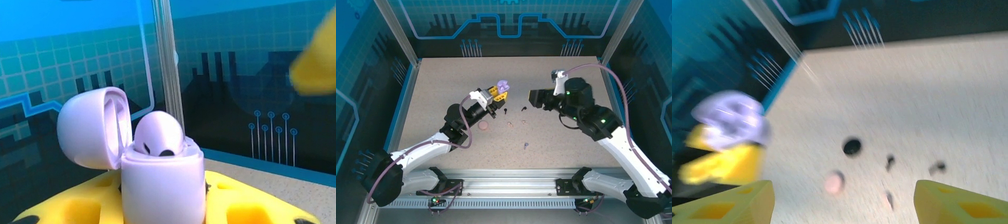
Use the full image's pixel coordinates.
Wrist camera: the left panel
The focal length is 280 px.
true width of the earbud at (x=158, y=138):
0.5in
